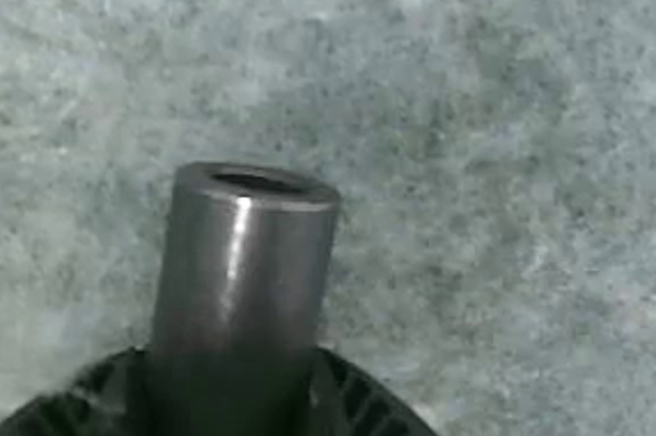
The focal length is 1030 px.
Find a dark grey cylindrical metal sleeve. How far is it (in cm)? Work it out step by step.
Location: (251, 228)
Endpoints: (154, 320), (314, 347)
Size in pixels = sqrt((314 - 154)^2 + (347 - 320)^2) = 162 px
Actual size ≈ 1.9 cm
Distance from the camera = focal length * actual size / size in pixels = 1030 * 1.9 / 162 = 12.1 cm
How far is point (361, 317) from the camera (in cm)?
14.2
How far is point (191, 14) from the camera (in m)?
0.138
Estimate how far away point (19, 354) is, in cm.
13.5
